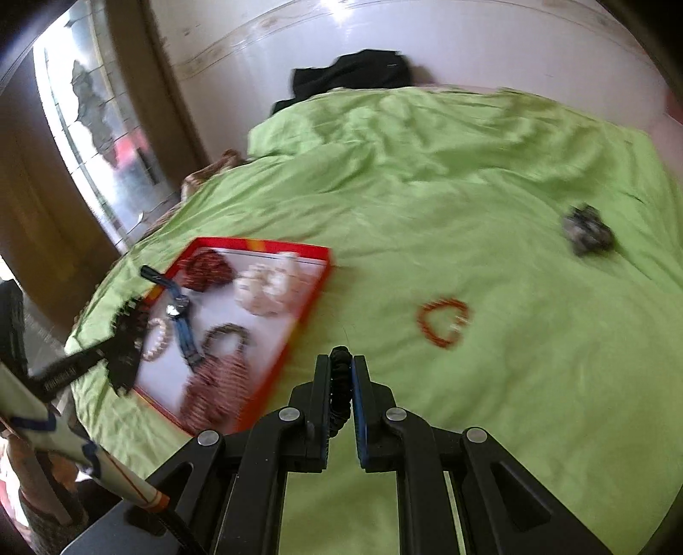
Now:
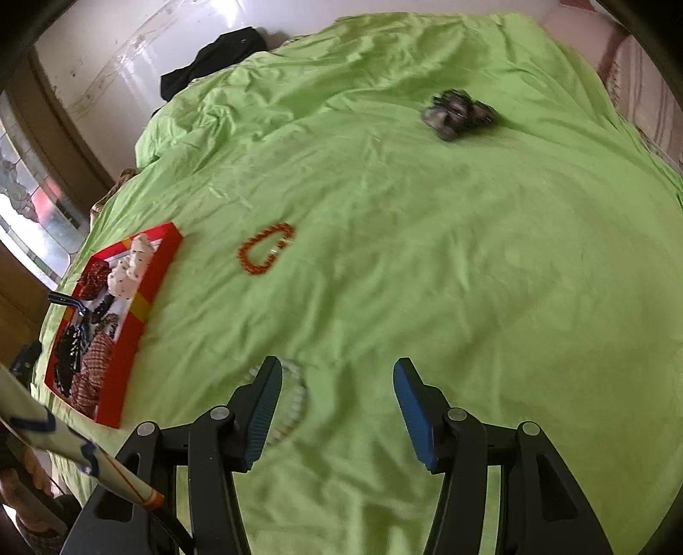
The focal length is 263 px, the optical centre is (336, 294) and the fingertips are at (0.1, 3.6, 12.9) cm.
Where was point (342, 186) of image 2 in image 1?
[507, 279]
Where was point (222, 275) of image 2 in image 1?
[402, 334]
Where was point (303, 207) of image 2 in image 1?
[474, 289]
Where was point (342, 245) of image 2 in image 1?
[516, 346]
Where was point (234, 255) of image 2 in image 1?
[412, 316]
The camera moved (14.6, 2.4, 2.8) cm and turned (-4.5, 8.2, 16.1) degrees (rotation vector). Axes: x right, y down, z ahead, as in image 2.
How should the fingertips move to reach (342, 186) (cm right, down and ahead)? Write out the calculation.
In image 1: (507, 279)
Lens distortion: too large to triangulate
Depth: about 26.1 cm
Right of the camera: about 0.6 cm
Down from the camera: about -11.5 cm
Offset = (right, down, depth) - fingertips = (0.6, -11.5, 26.1) - (0.1, 3.6, 12.9) = (0.5, -15.1, 13.2) cm
Would the fingertips close on that exact spot? no
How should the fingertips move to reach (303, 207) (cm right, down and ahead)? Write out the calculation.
In image 1: (474, 289)
Lens distortion: too large to triangulate
Depth: about 25.9 cm
Right of the camera: about -3.4 cm
Down from the camera: about -9.0 cm
Offset = (right, down, depth) - fingertips = (-3.4, -9.0, 25.9) - (0.1, 3.6, 12.9) = (-3.5, -12.6, 13.0) cm
Would the fingertips close on that exact spot? no
